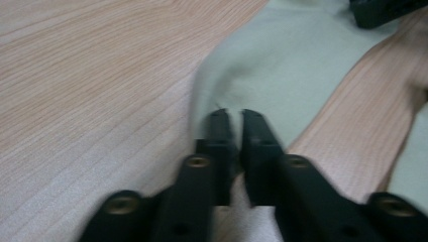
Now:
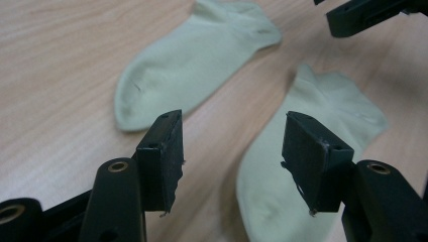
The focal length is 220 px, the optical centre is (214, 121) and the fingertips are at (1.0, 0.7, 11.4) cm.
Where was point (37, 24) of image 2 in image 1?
[72, 11]
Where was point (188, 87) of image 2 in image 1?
[284, 102]
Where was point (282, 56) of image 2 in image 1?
[398, 54]
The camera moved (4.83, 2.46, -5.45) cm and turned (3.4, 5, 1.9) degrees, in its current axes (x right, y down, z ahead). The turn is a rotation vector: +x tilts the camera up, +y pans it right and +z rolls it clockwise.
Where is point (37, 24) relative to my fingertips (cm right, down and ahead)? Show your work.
Match in image 1: (72, 11)
Lens distortion: small
With the camera's turn undone = (72, 11) rotated by (-3.4, -5, -1.9) degrees = (44, 26)
Shift in x = 44 - 37 = 7 px, too small to triangulate
Depth ≈ 18.9 cm
Right of the camera = (x - centre x) * depth / focal length = (37 - 214) * 18.9 / 220 = -15.2 cm
Down from the camera = (y - centre y) * depth / focal length = (24 - 121) * 18.9 / 220 = -8.3 cm
Offset = (right, down, depth) - fingertips = (-15.2, -8.3, 18.9) - (1.0, 0.7, 11.4) = (-16.2, -9.0, 7.5) cm
Between the fingers? no
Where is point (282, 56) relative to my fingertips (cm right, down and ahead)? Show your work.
Match in image 1: (398, 54)
Lens distortion: small
With the camera's turn undone = (398, 54) rotated by (-3.4, -5, -1.9) degrees = (363, 67)
Shift in x = 363 - 282 = 81 px
Pixels from centre = 363 - 214 = 149 px
Depth = (focal length * move right - pixels from centre * move ahead) / shift = (220 * 4.83 - 149 * (-5.45)) / 81 = (1062.6 - (-812.05)) / 81 = 1874.65 / 81 = 23.1 cm
Right of the camera = (x - centre x) * depth / focal length = (282 - 214) * 23.1 / 220 = 7.1 cm
Down from the camera = (y - centre y) * depth / focal length = (56 - 121) * 23.1 / 220 = -6.8 cm
Offset = (right, down, depth) - fingertips = (7.1, -6.8, 23.1) - (1.0, 0.7, 11.4) = (6.1, -7.5, 11.7) cm
Between the fingers? no
